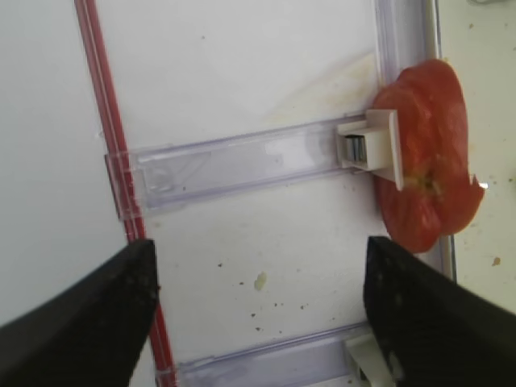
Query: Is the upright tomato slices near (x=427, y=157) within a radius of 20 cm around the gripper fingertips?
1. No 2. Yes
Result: 2
